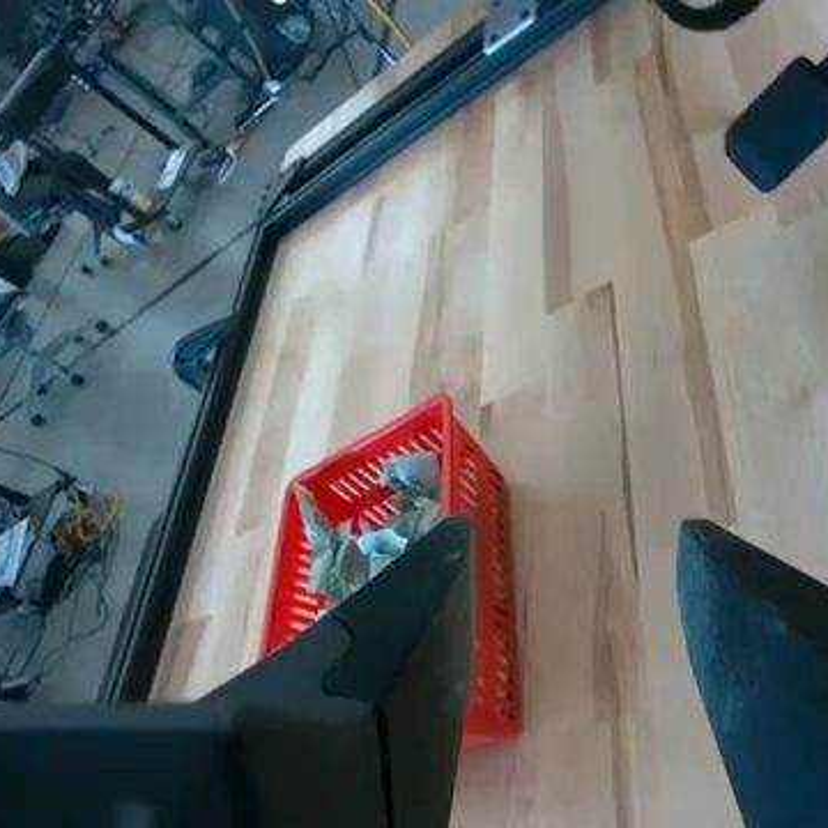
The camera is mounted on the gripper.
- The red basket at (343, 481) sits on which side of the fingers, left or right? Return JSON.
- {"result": "left"}
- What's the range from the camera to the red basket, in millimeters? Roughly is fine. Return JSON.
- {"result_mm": 376}
